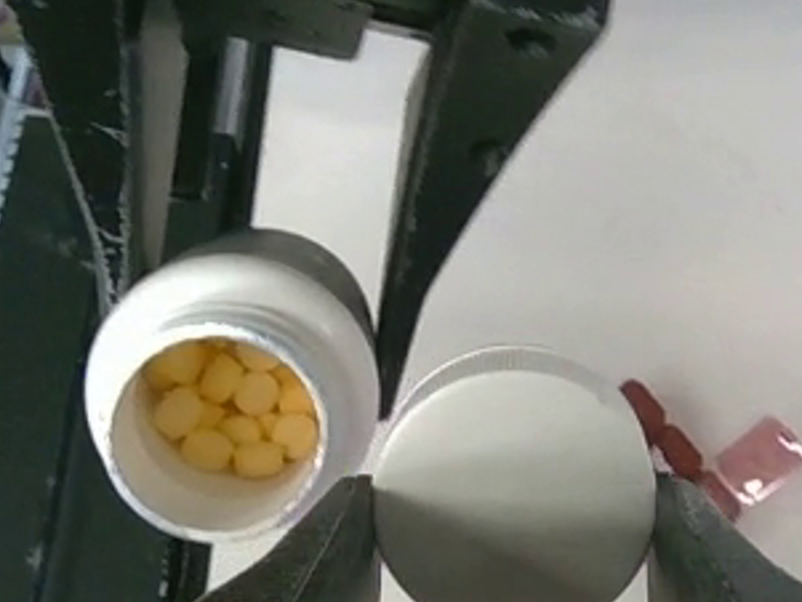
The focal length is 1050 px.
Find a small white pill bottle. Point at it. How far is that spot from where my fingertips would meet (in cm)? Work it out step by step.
Where the fingertips would meet: at (517, 502), depth ≈ 14.9 cm
Small white pill bottle: at (275, 291), depth ≈ 17.7 cm
Forward = object depth - fingertip depth = 17.7 - 14.9 = 2.8 cm
Right of the fingertips ≈ -4.1 cm
Down from the fingertips ≈ -3.3 cm
Total distance = √(forward² + right² + down²) = √(2.8² + (-4.1)² + (-3.3)²) = 6.0 cm
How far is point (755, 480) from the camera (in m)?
0.496
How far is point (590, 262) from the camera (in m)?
0.566
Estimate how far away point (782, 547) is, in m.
0.515
